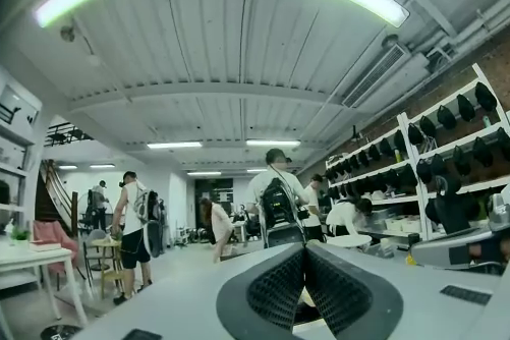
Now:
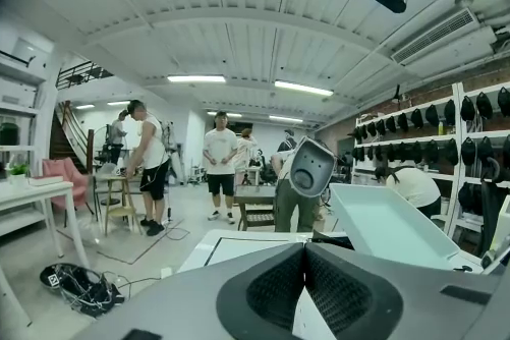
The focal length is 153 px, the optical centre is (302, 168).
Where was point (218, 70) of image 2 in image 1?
[194, 135]
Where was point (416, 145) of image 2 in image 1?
[379, 175]
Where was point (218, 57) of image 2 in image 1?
[192, 124]
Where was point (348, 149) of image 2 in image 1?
[324, 190]
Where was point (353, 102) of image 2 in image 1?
[321, 145]
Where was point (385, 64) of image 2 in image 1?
[339, 110]
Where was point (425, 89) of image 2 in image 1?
[378, 122]
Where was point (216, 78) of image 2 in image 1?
[192, 144]
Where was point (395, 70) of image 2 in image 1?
[349, 113]
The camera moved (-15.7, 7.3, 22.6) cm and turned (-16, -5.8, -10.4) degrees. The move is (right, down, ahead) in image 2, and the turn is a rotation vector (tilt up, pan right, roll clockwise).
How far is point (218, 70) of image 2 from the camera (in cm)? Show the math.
Match in image 1: (194, 135)
Lens distortion: too large to triangulate
Estimated depth: about 302.8 cm
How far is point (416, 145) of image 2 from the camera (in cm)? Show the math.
Match in image 1: (379, 175)
Lens distortion: too large to triangulate
Estimated depth: about 172.6 cm
